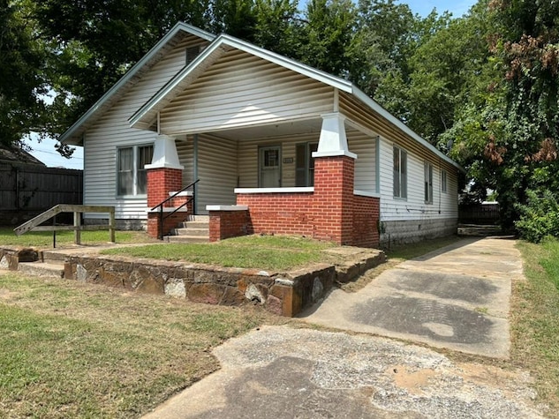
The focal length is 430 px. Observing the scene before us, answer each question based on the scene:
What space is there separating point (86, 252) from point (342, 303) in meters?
4.55

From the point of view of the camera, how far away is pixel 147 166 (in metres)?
12.5

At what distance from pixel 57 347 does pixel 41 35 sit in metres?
21.7

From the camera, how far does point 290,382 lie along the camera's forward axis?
340cm

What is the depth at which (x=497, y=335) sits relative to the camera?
461cm

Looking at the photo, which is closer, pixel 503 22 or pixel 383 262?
pixel 383 262

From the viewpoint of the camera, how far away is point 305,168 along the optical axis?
43.5 feet

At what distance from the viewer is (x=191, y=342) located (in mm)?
4161

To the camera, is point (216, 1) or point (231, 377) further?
point (216, 1)

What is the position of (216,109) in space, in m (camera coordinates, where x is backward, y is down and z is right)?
(-10.88, -2.50, -1.57)

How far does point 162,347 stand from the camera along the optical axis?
396 centimetres

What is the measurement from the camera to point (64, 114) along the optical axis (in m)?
23.6

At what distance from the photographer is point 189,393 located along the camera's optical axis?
317cm

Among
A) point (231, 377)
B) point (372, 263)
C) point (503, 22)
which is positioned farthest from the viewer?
point (503, 22)

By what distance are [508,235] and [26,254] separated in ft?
64.4

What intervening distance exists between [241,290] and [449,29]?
3312 centimetres

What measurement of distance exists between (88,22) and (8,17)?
5919 millimetres

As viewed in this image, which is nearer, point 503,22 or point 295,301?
point 295,301

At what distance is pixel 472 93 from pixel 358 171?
65.7ft

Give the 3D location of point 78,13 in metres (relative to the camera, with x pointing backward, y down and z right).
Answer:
(-19.21, -8.68, -8.91)

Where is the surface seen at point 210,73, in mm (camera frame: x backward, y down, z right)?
(-10908, -3419, -1732)

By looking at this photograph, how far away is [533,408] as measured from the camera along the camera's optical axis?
9.86 feet

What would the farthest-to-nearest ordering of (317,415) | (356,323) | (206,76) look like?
(206,76) → (356,323) → (317,415)
